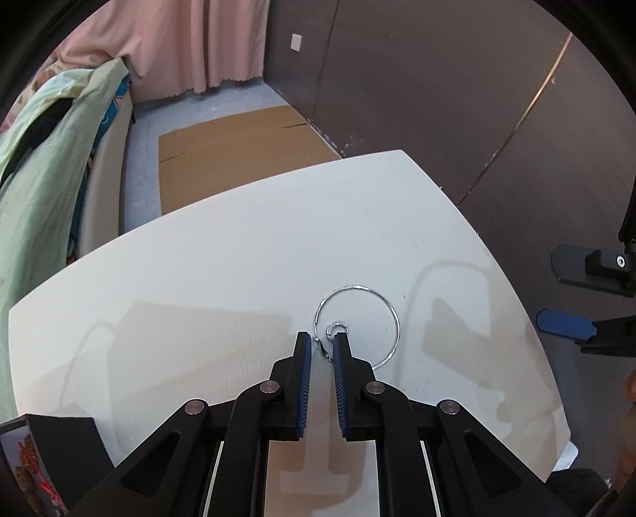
**Question:** Quick one: depth of the white table at x=223, y=259? (in cm) Use a full sentence.
**Answer:** Relative to the camera, the white table at x=223, y=259 sits at a depth of 14.1 cm.

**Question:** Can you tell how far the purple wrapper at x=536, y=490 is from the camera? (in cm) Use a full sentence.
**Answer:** I don't see the purple wrapper anywhere in the frame.

